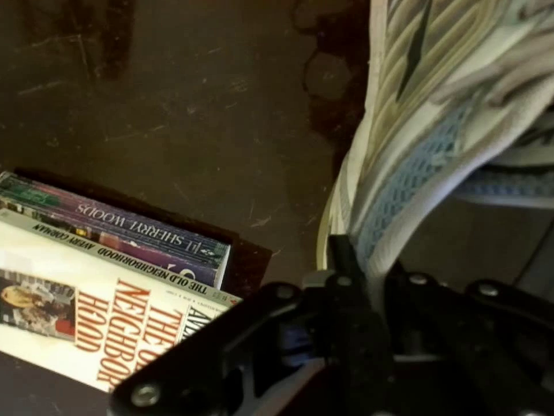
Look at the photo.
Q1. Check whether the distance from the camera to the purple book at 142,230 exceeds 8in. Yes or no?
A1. yes

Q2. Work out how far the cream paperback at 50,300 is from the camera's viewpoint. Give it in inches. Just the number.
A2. 11.2

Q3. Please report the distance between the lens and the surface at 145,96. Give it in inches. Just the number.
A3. 10.7

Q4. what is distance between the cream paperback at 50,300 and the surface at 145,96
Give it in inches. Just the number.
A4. 5.9

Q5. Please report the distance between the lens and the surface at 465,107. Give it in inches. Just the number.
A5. 4.3

